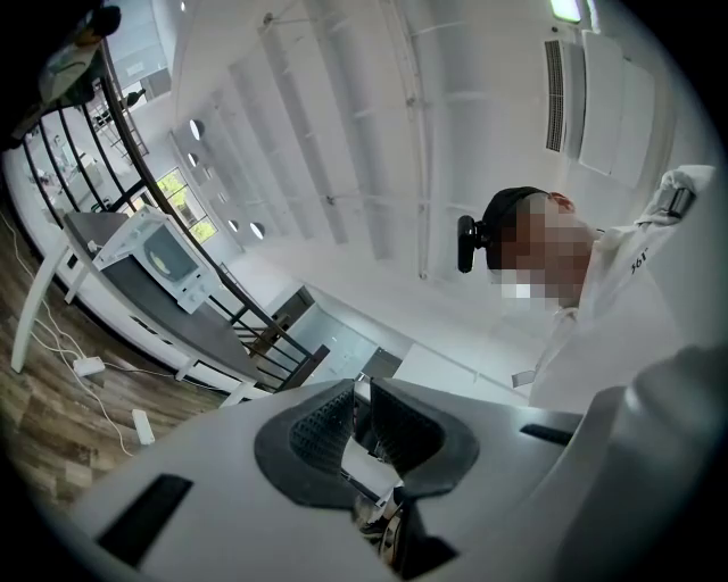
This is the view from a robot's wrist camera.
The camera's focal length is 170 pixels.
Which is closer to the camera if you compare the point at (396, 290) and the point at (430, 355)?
The point at (430, 355)
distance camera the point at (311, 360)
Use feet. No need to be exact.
Approx. 9 ft
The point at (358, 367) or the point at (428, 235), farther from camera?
The point at (358, 367)
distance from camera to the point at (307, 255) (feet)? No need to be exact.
Approx. 17 ft
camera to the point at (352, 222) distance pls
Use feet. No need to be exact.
Approx. 13 ft
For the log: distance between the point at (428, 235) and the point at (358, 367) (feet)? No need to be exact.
Approx. 12 ft
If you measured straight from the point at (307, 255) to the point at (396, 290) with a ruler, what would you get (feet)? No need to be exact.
Approx. 10 ft
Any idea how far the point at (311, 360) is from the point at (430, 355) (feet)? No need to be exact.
Approx. 6 ft
